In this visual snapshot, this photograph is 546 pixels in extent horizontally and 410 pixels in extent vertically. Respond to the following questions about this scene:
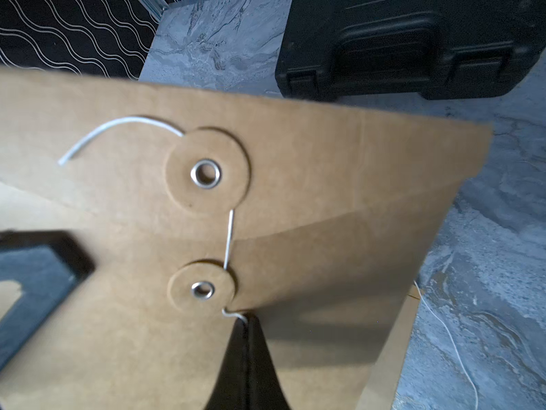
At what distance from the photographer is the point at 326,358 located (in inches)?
4.36

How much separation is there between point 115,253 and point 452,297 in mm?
283

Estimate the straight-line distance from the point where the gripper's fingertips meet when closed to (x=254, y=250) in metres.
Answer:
0.04

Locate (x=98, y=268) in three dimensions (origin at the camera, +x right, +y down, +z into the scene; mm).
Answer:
(-58, 20, 70)

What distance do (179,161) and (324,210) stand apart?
0.05 meters

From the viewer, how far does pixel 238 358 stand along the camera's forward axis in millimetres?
71

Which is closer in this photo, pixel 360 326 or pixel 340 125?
pixel 340 125

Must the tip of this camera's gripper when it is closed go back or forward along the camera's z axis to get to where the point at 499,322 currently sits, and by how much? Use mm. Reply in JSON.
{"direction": "forward", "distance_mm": 128}

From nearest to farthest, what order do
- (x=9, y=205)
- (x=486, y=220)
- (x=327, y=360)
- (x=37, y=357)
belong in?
(x=9, y=205) → (x=37, y=357) → (x=327, y=360) → (x=486, y=220)

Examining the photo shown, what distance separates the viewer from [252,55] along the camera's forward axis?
0.40 meters

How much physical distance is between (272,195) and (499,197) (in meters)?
0.27

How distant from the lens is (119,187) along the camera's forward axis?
0.06m

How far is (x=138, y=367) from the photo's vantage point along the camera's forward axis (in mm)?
91

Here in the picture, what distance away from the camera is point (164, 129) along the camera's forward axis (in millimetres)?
57

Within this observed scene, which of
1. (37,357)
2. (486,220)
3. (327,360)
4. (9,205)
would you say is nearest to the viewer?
(9,205)

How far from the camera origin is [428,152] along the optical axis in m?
0.07

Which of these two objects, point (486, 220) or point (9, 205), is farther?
point (486, 220)

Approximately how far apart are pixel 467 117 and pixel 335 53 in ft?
0.50

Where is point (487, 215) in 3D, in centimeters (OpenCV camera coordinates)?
(20.1, 0.9, 24.1)

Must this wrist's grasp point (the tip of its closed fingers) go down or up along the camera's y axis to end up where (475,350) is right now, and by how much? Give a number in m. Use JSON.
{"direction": "down", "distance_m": 0.069}

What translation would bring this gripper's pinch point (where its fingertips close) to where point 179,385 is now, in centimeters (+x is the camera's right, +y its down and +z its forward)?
(-3.2, 2.6, 0.4)

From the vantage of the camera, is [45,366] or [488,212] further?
[488,212]

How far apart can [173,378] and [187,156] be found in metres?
0.09

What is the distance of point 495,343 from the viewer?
0.22 metres

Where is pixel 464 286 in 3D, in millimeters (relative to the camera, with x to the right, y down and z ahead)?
(176, 70, 236)

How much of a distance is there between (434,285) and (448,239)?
1.77 inches

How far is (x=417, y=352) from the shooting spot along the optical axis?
0.781 ft
